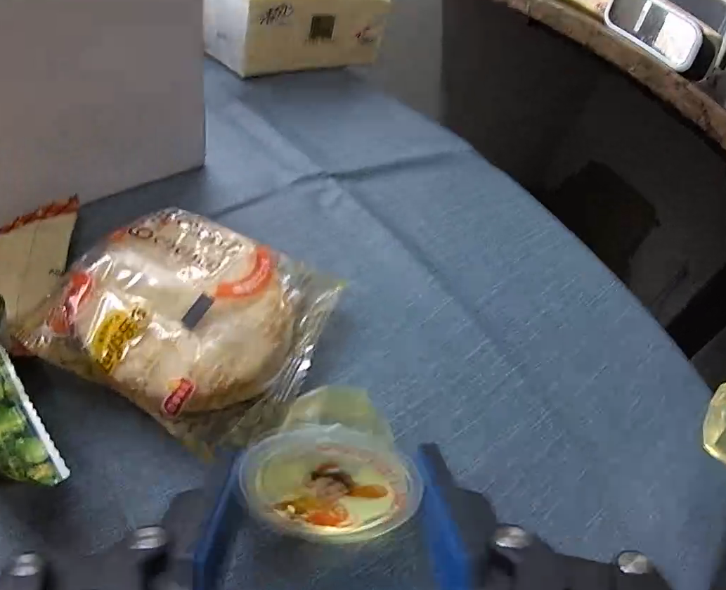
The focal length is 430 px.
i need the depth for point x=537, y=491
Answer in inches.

Estimated at 5.4 inches.

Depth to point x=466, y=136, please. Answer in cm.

Somewhere near 79.4 centimetres.

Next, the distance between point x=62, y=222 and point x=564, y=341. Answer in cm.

It's about 23.5 centimetres.

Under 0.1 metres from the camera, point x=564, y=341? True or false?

false

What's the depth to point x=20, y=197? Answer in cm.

It's 15.4 centimetres away.

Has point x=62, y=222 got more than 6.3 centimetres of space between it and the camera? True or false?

true

